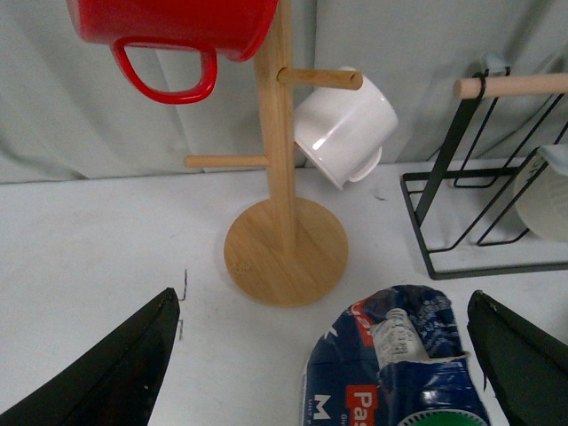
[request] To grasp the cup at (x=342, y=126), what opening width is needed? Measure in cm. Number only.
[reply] 6.6
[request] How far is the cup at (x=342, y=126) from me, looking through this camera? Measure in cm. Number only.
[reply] 24.5
